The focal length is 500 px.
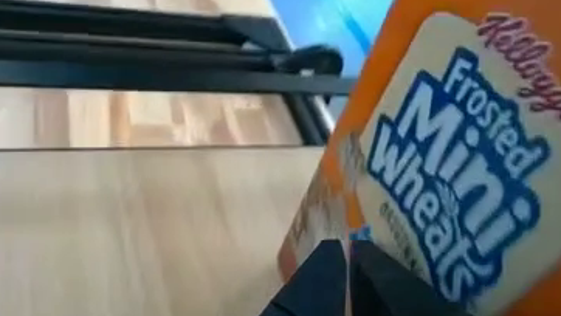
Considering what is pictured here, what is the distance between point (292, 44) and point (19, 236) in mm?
409

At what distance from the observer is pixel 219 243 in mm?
164

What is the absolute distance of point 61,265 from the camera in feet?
0.479

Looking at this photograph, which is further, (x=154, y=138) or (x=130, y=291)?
(x=154, y=138)

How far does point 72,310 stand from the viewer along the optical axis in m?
0.137

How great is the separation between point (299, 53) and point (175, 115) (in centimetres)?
14.2

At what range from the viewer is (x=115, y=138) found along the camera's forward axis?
39.3 centimetres

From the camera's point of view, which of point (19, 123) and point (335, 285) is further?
point (19, 123)

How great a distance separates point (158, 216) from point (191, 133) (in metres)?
0.253

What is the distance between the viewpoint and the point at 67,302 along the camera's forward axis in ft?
0.454

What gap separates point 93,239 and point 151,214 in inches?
0.77

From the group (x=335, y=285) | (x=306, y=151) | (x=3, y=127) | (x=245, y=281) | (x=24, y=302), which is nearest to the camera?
(x=335, y=285)

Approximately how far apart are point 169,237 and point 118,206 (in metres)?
0.020

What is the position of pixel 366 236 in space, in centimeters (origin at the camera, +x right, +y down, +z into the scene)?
(2.0, 1.8, 11.7)

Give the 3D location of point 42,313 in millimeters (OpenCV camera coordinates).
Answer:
(-63, 41, 135)

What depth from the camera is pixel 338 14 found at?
8.413 feet

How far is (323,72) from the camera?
50.1cm

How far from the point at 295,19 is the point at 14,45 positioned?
208.5 cm

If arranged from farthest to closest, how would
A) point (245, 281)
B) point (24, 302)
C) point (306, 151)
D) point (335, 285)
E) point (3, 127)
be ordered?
point (3, 127) → point (306, 151) → point (245, 281) → point (24, 302) → point (335, 285)

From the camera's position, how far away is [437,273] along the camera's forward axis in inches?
3.75

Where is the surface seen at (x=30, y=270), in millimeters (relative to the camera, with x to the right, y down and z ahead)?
(-70, 31, 143)

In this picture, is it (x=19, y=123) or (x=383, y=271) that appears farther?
(x=19, y=123)

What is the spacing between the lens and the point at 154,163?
18.3cm
